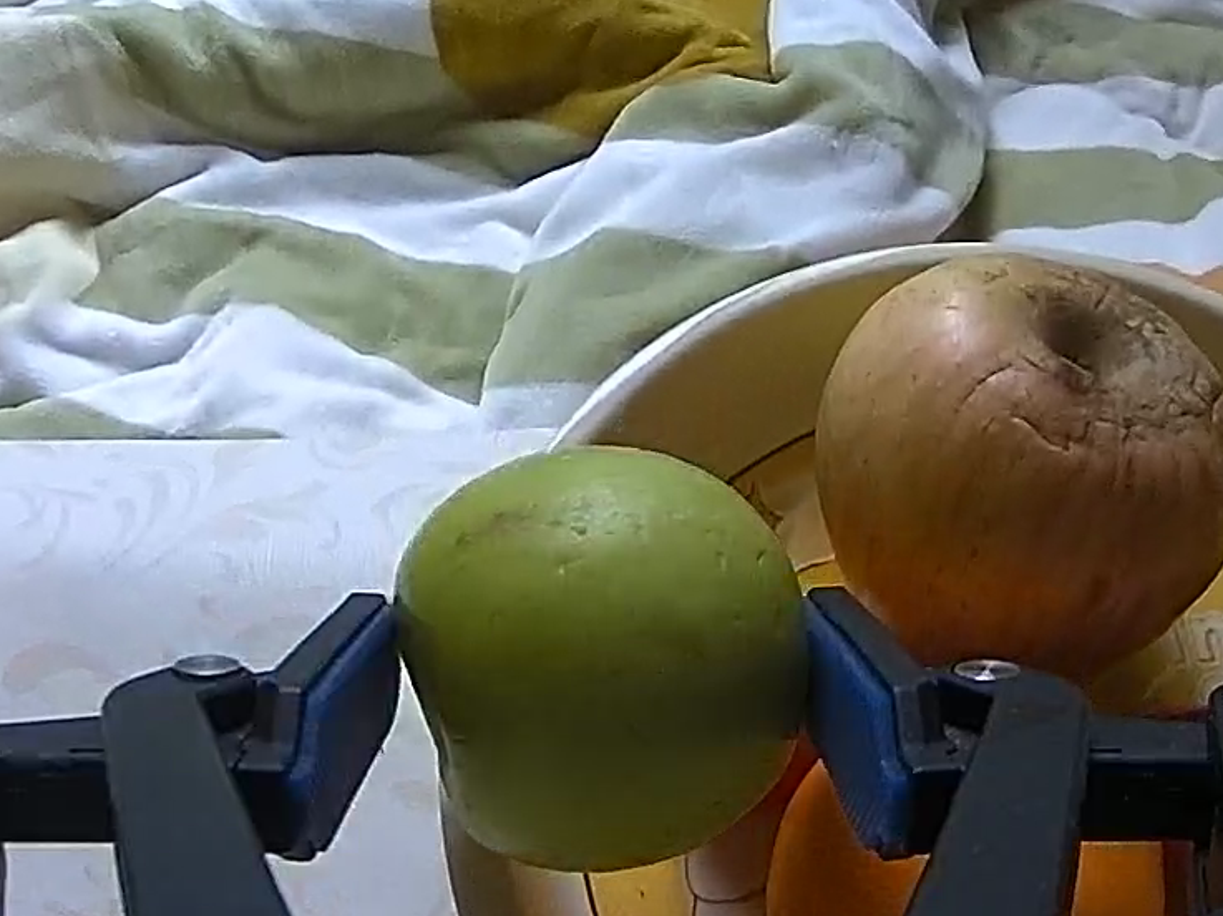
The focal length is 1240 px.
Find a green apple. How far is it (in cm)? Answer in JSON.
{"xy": [601, 644], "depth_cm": 12.1}
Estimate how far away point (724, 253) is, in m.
0.45
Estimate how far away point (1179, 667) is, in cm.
20.0
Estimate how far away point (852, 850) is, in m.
0.14
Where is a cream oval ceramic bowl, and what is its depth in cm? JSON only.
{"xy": [722, 397], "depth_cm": 22.0}
